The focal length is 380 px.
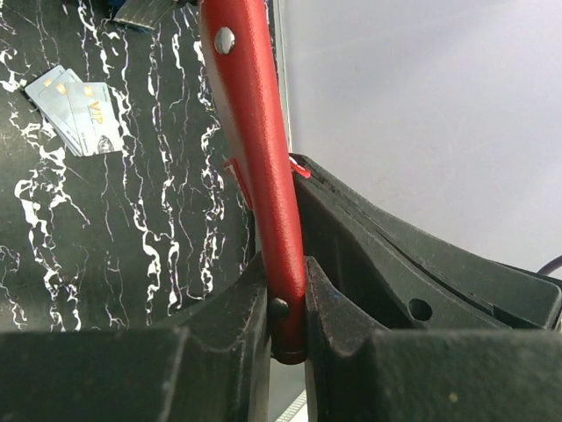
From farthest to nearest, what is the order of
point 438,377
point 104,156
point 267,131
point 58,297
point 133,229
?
point 133,229
point 104,156
point 58,297
point 267,131
point 438,377

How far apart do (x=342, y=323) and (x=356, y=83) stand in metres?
0.826

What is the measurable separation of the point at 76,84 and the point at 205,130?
0.222 m

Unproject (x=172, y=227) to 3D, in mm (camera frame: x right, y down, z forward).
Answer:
(-166, 25, 586)

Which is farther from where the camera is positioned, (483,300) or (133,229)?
(133,229)

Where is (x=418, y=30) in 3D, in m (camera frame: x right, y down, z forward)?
(0.275, -0.360, 0.749)

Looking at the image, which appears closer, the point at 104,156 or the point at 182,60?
the point at 104,156

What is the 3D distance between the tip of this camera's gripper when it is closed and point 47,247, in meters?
0.390

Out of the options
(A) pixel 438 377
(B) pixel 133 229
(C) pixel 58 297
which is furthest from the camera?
(B) pixel 133 229

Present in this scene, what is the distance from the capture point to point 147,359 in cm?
3.2

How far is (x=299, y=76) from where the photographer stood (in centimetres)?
90.4

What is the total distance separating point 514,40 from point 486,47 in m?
0.046

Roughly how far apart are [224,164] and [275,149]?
0.587 metres

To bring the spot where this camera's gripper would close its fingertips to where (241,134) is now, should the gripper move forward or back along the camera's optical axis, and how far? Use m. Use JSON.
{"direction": "back", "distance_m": 0.050}

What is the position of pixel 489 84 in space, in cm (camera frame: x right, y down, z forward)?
(38.9, -23.5, 69.4)

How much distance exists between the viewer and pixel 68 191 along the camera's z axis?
454mm

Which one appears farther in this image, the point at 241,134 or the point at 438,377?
the point at 241,134

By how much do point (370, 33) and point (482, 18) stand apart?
217mm

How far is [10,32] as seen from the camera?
1.324 feet

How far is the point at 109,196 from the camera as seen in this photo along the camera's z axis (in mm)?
498

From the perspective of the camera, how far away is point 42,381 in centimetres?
3.1

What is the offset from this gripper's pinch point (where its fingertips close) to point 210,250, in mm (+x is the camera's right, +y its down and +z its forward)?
(-122, 48, 504)

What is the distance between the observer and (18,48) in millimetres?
410

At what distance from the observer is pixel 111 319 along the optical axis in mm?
498

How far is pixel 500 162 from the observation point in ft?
2.294

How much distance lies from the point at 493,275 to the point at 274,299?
0.330 feet

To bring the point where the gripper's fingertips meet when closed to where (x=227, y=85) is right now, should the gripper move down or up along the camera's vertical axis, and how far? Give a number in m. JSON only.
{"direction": "up", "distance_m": 0.051}
